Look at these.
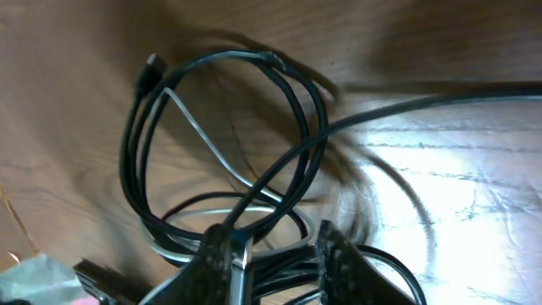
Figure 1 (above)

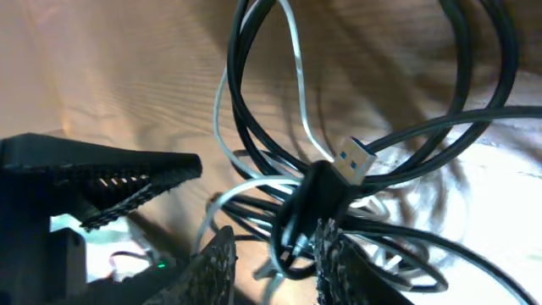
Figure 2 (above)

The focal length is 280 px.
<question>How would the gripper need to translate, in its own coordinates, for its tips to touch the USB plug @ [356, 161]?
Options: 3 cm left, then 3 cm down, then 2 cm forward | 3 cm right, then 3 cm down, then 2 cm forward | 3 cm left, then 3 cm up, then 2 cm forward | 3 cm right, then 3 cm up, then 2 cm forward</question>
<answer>3 cm right, then 3 cm up, then 2 cm forward</answer>
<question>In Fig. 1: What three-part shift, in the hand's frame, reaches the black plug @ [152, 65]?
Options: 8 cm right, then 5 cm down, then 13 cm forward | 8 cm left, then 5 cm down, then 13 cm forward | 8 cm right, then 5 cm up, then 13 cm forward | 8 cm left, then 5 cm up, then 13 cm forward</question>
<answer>8 cm left, then 5 cm up, then 13 cm forward</answer>
